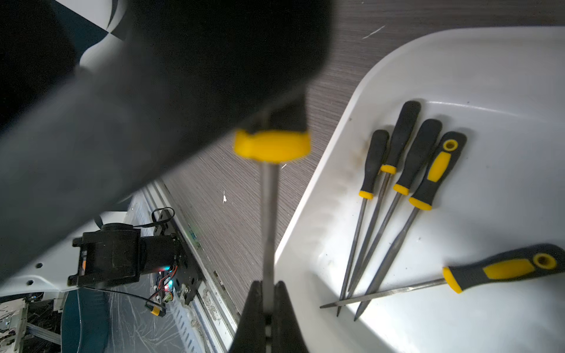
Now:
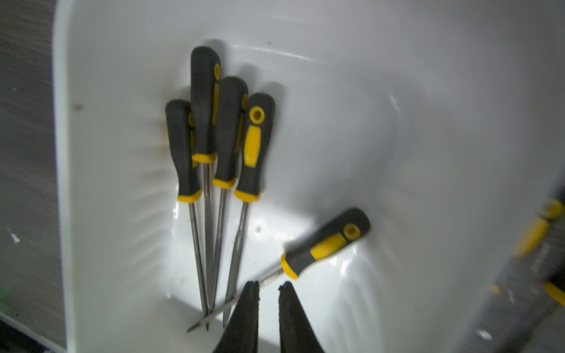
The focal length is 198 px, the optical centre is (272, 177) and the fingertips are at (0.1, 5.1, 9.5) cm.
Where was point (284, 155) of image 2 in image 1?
[465, 181]
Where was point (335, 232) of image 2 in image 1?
[521, 257]
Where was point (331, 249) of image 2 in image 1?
[512, 273]
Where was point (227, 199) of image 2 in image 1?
[399, 203]
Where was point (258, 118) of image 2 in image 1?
[451, 147]
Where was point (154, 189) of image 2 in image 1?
[342, 183]
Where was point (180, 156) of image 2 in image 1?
[372, 164]
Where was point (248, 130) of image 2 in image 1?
[438, 154]
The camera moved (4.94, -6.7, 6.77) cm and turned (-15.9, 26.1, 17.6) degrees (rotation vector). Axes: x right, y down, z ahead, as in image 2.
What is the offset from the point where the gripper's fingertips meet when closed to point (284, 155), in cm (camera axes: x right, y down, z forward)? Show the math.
In image 1: (465, 181)
Lens distortion: small
With the camera's turn undone = (465, 181) rotated by (15.9, -26.1, -17.6) degrees = (331, 95)
Parallax in y = 95 − 155 = -60 px
Pixels from centre = 95 − 177 = -82 px
Depth = (focal length × move down − pixels from centre × move ahead) / parallax = (198 × (-6.7) − (-82) × 6.77) / (-60) = (-1326.6 − (-555.14)) / (-60) = -771.46 / (-60) = 12.9 cm
Right of the camera = (x − centre x) × depth / focal length = (284 − 272) × 12.9 / 198 = 0.8 cm
Down from the camera = (y − centre y) × depth / focal length = (155 − 177) × 12.9 / 198 = -1.4 cm
Offset = (right, down, depth) − fingertips = (0.8, -1.4, 12.9) − (0.1, 5.1, 9.5) = (0.7, -6.5, 3.4) cm
Between the fingers? no
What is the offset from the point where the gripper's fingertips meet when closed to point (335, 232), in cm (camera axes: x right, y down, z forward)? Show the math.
In image 1: (521, 257)
Lens distortion: small
With the camera's turn undone = (521, 257) rotated by (15.9, -26.1, -17.6) degrees = (365, 142)
Parallax in y = 142 − 232 = -90 px
Pixels from centre = 142 − 177 = -35 px
Depth = (focal length × move down − pixels from centre × move ahead) / parallax = (198 × (-6.7) − (-35) × 6.77) / (-90) = (-1326.6 − (-236.95)) / (-90) = -1089.65 / (-90) = 12.1 cm
Right of the camera ≈ 3.9 cm
Down from the camera ≈ 3.1 cm
Offset = (right, down, depth) − fingertips = (3.9, 3.1, 12.1) − (0.1, 5.1, 9.5) = (3.8, -2.0, 2.6) cm
Between the fingers? no
